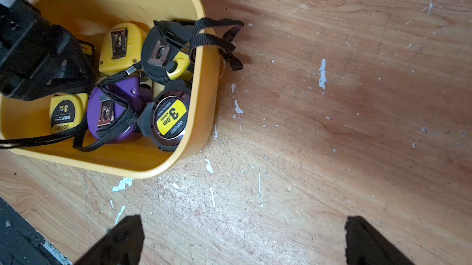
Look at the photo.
### Is the yellow label seen at [166, 122] located at the right of the gripper, in this picture?
No

### The yellow label seen at [166, 122]: how far in front of the fingers, along the direction the hand points (centimetres)?
11.4

